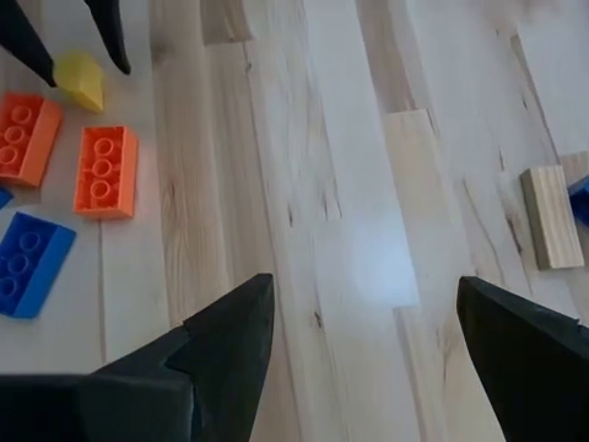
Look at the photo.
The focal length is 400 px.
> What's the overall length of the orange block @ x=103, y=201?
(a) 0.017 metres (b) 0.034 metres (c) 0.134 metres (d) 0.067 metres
(d)
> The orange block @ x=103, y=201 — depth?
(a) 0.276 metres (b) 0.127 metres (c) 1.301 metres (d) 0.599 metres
(a)
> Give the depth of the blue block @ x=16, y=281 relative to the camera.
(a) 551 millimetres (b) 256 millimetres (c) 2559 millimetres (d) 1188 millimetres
(b)
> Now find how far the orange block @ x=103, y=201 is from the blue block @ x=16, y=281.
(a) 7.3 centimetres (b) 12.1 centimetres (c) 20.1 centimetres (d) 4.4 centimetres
(a)
